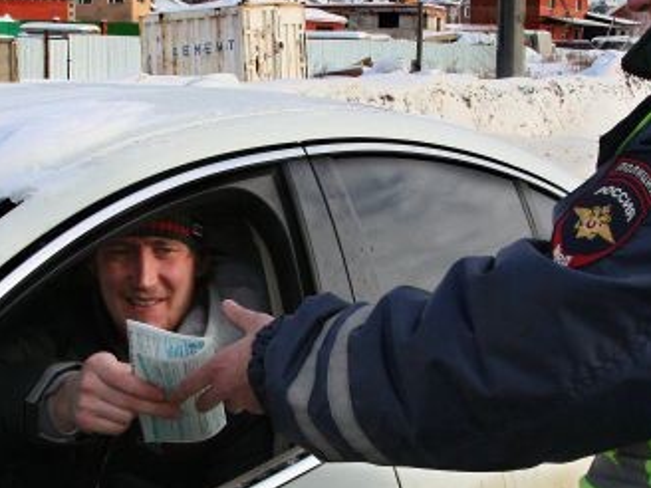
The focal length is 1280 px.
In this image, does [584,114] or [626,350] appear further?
[584,114]

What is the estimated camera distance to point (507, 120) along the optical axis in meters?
12.7

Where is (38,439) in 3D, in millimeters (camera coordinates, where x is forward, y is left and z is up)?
(2065, 457, -313)

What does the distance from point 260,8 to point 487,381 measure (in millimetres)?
21790

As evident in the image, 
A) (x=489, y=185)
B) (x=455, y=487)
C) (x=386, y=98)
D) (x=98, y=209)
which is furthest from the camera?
(x=386, y=98)

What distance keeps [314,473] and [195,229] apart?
0.47m

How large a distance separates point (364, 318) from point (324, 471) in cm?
64

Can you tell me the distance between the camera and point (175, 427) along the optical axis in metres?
1.85

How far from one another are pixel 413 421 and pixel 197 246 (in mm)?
912

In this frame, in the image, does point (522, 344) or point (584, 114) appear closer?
point (522, 344)

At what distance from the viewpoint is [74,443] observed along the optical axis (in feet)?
6.80

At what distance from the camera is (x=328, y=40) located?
1553 inches

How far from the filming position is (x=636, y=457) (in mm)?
1484

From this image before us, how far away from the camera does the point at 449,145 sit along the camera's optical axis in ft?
8.26

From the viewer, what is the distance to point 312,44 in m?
39.0

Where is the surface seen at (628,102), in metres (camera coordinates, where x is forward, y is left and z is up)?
(14.81, -3.52, 1.65)

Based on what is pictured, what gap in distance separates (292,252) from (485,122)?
34.5 ft

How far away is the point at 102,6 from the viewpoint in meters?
65.5

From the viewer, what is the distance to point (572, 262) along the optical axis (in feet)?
4.39

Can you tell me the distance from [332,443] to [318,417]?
0.12ft

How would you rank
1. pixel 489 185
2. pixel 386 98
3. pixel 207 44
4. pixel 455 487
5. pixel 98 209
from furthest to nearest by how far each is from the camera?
pixel 207 44 > pixel 386 98 > pixel 489 185 > pixel 455 487 > pixel 98 209

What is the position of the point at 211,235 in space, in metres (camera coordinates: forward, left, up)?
(2.23, 0.20, 0.02)

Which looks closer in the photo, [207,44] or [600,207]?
[600,207]
